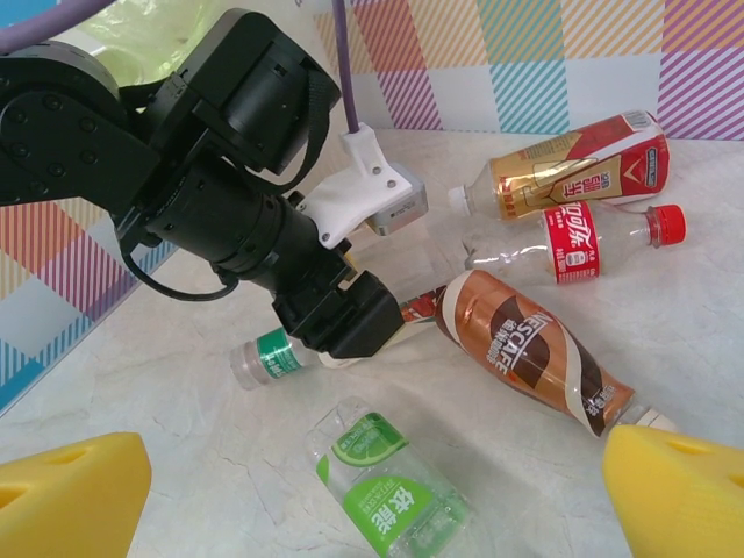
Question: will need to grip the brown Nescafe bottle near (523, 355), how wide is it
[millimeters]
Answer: 56

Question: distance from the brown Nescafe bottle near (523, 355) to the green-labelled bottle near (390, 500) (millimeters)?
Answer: 120

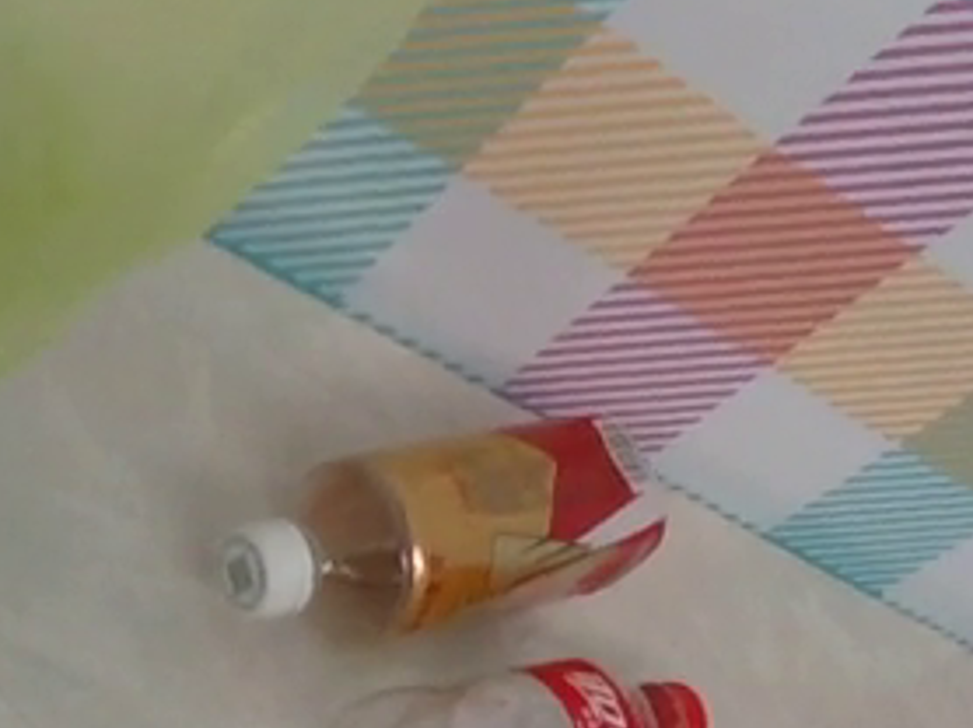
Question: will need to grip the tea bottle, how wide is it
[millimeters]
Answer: 62

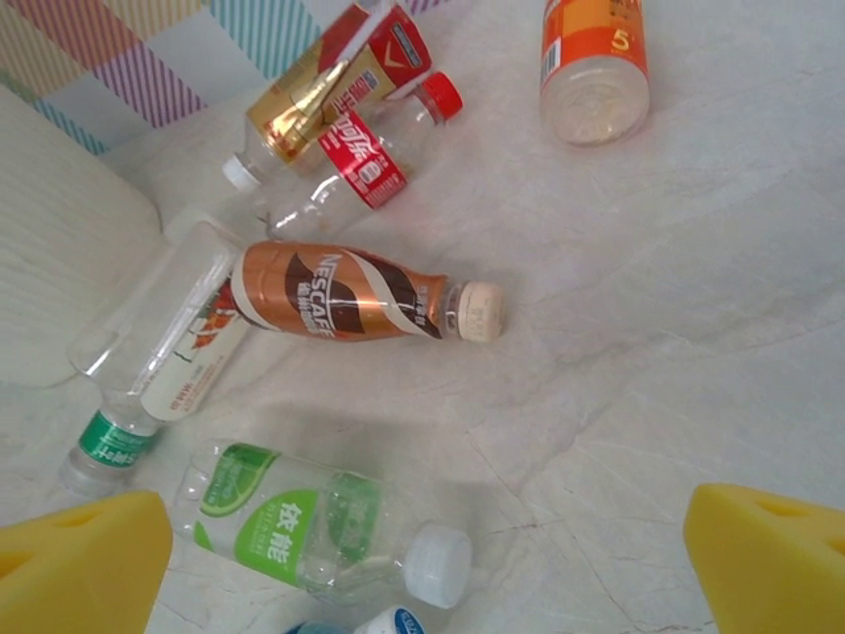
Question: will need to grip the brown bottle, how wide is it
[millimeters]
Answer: 51

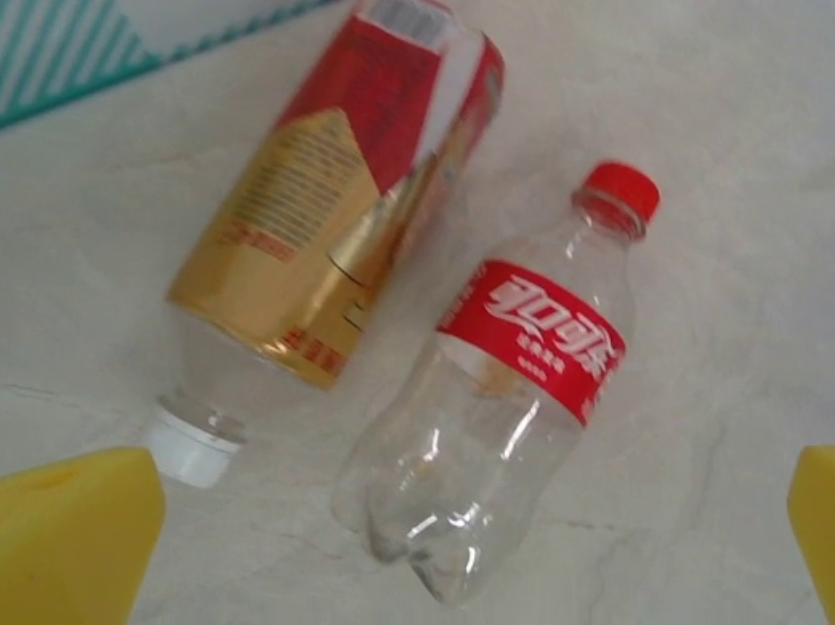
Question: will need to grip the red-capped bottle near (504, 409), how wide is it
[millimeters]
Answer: 58

